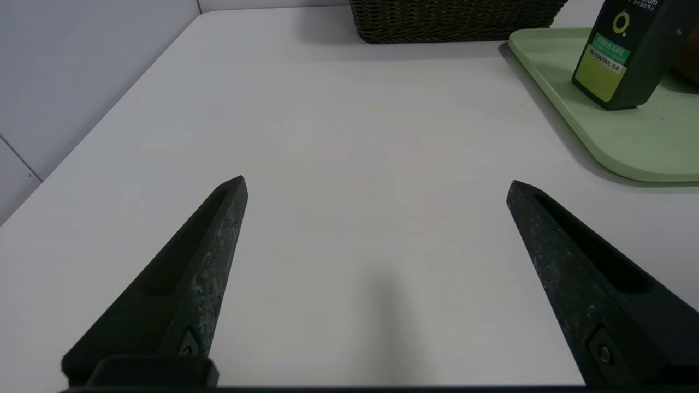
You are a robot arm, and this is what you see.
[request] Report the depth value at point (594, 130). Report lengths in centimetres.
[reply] approximately 29 centimetres
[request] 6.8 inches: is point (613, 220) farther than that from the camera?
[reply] yes
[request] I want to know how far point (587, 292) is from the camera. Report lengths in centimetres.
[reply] approximately 8 centimetres
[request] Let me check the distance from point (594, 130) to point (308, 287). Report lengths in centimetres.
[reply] approximately 26 centimetres
